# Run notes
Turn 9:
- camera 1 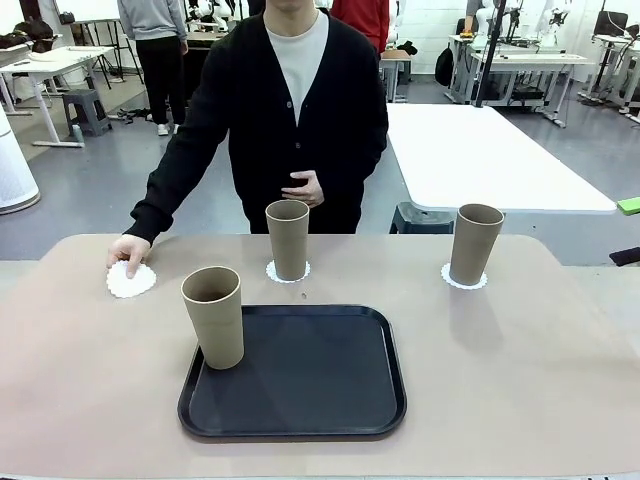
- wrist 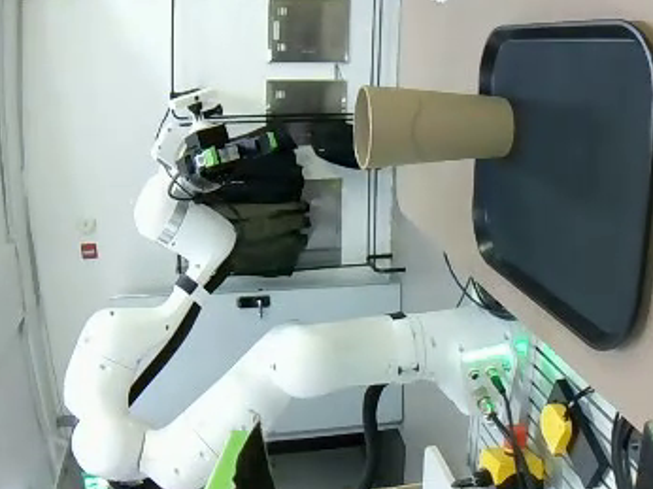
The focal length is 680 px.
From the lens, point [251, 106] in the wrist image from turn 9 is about 434 cm away.
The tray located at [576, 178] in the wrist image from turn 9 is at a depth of 56 cm.
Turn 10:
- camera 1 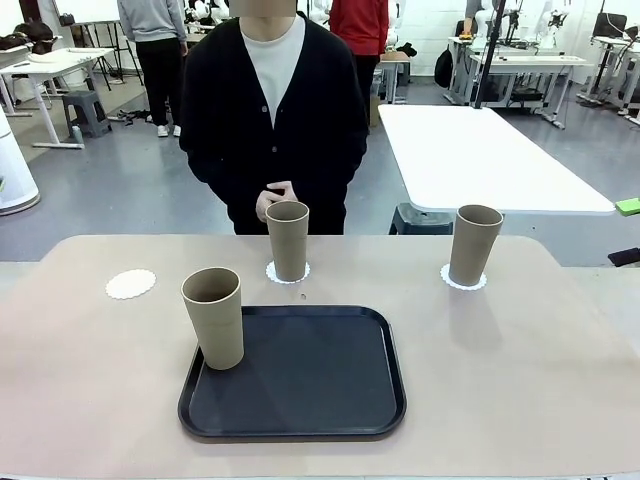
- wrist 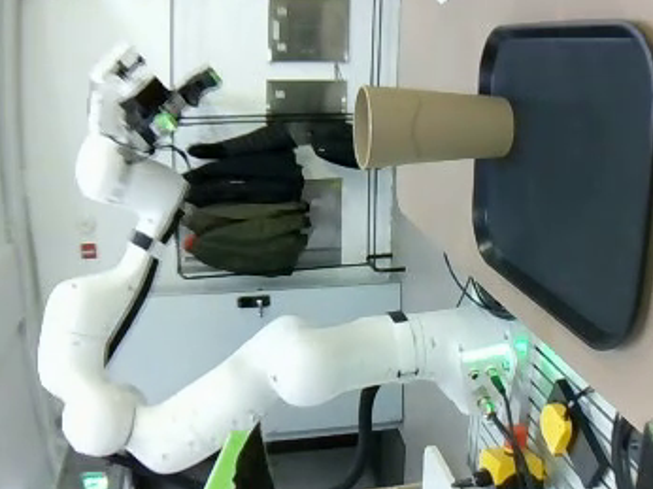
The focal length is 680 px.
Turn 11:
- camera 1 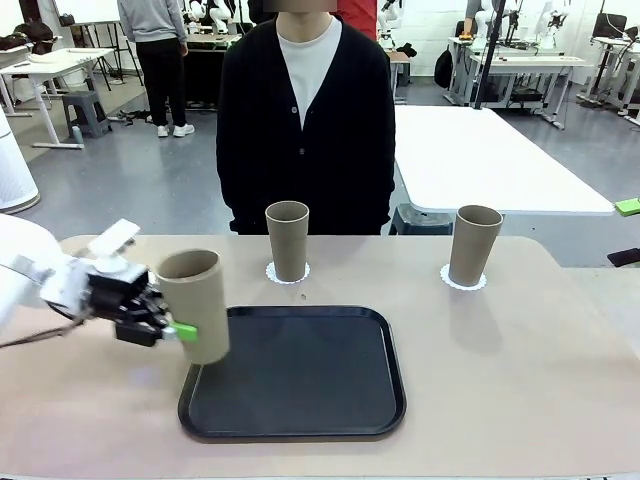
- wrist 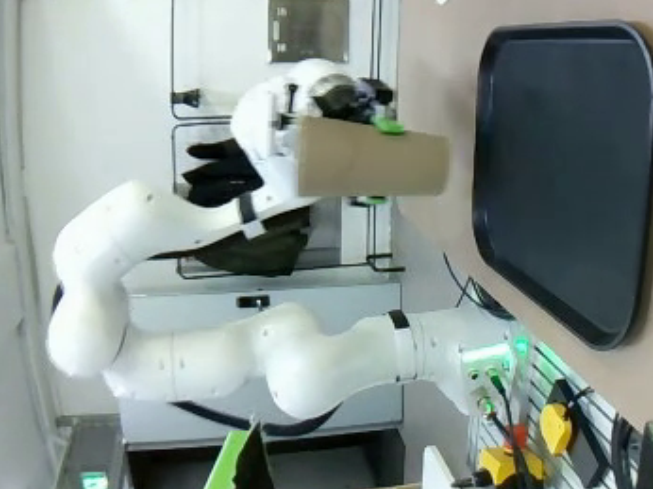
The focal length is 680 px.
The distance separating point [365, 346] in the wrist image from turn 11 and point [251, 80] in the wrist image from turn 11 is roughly 354 cm.
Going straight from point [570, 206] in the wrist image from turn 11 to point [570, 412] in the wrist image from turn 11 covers 39 cm.
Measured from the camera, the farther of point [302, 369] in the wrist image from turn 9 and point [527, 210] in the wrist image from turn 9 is point [302, 369] in the wrist image from turn 9.
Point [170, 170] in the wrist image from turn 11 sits 437 cm from the camera.
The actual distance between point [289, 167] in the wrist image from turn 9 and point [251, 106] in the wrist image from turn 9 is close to 53 cm.
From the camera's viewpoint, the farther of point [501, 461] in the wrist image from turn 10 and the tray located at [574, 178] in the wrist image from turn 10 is point [501, 461] in the wrist image from turn 10.
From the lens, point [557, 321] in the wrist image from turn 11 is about 61 cm away.
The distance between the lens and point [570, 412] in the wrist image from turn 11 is 84 cm.
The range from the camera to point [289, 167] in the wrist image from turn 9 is 415 cm.
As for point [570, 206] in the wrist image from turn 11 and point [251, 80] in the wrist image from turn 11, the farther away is point [251, 80] in the wrist image from turn 11.
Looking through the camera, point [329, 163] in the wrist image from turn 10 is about 448 cm away.
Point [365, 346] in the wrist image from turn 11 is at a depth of 101 cm.
